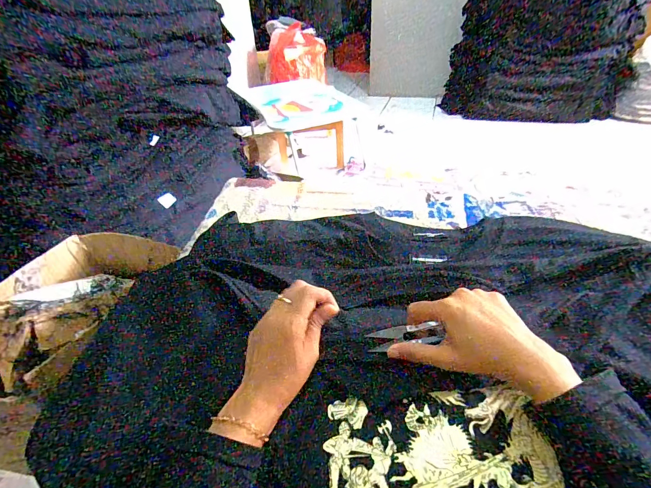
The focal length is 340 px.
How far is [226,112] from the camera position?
102.1 cm

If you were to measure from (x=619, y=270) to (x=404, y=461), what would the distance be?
32.9cm

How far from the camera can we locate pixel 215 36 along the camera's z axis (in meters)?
0.95

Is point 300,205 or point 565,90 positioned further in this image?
point 565,90

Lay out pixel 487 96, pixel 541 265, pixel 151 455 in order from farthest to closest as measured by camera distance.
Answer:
pixel 487 96
pixel 541 265
pixel 151 455

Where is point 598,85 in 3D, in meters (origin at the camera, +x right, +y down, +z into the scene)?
(1.263, -0.735, 1.594)

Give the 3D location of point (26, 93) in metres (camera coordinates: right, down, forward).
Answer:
(-0.527, -0.264, 0.607)

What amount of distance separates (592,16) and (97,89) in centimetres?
187.1

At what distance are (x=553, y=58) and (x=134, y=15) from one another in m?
1.78

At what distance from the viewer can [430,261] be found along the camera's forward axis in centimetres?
43.5

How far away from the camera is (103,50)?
0.72m

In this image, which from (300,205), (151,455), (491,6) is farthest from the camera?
(491,6)

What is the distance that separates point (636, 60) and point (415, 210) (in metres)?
1.66

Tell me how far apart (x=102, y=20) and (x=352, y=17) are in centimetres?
174.7

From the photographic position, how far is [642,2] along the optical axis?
1.32 m

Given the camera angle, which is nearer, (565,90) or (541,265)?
(541,265)

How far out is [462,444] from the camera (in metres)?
0.31

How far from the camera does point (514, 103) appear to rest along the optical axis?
6.058 feet

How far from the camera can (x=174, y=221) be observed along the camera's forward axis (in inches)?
34.00

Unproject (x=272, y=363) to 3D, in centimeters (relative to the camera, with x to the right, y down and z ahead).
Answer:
(-4.9, 11.1, 32.1)

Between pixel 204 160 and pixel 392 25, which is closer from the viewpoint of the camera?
pixel 204 160

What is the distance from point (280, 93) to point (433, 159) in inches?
29.32

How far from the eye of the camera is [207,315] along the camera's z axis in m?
0.40
